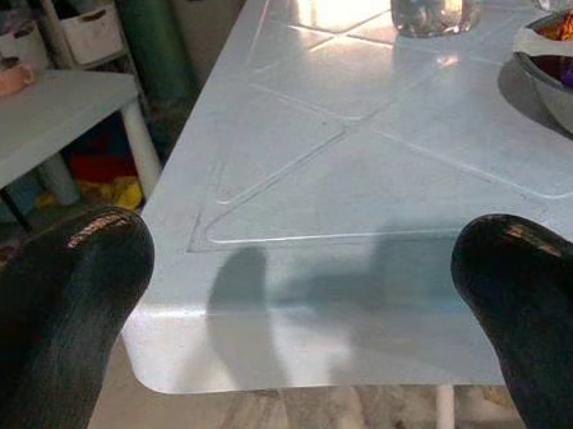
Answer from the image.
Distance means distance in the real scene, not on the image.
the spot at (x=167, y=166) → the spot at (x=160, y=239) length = 6.5 centimetres
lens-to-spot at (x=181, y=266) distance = 18.8 centimetres
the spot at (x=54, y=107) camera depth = 105.4 centimetres
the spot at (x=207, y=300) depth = 17.2 centimetres
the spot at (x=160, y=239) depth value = 20.5 centimetres
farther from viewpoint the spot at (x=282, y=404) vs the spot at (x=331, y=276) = the spot at (x=282, y=404)
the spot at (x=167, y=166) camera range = 25.9 centimetres
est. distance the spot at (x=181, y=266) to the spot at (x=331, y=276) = 5.5 centimetres
